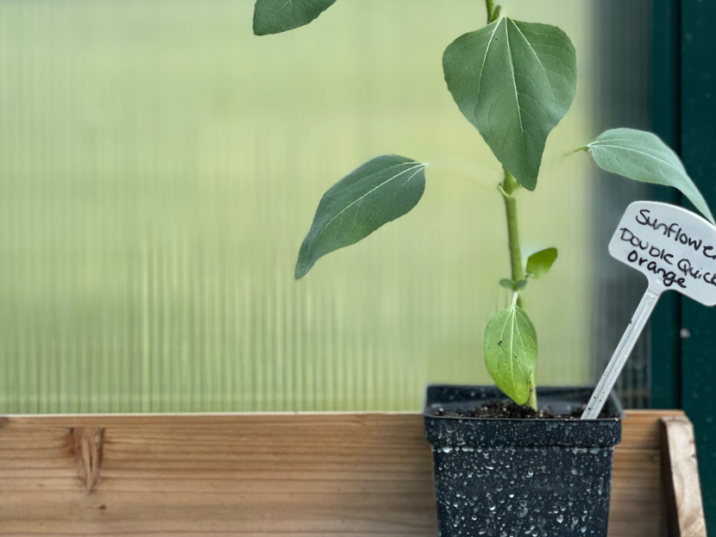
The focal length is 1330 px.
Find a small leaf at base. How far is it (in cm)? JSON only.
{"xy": [511, 352], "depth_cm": 61.8}
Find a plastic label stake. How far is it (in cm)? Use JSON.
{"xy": [664, 270], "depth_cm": 64.9}
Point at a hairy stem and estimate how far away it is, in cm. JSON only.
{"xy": [511, 177], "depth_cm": 65.5}
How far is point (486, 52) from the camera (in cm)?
59.9
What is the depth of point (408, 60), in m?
0.751
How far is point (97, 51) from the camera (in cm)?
74.1
